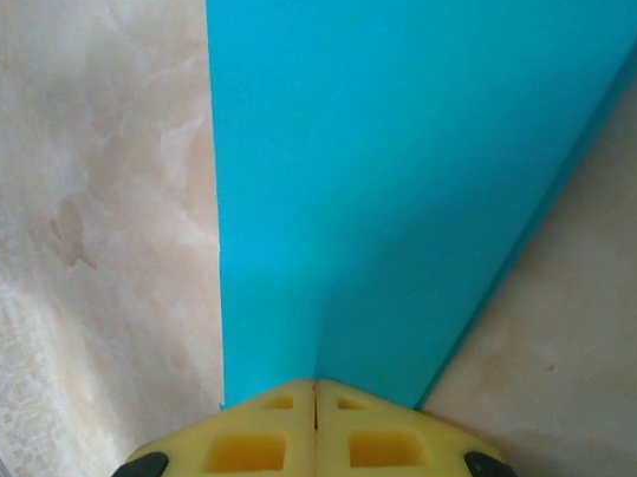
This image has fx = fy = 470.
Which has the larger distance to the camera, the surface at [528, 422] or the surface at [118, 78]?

For the surface at [528, 422] versus the surface at [118, 78], the deeper object is the surface at [118, 78].

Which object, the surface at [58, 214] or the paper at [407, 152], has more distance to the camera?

Given the surface at [58, 214] and the paper at [407, 152], the farther one from the lens is the surface at [58, 214].

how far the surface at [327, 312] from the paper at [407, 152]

The real-world distance between the surface at [327, 312] and the paper at [407, 152] is approximately 34 millimeters.

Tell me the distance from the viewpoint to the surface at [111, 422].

From the viewpoint of this photo, the surface at [111, 422] is 199 millimeters away.

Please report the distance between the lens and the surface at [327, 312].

Seen from the camera, the surface at [327, 312] lies at a depth of 87 millimeters.

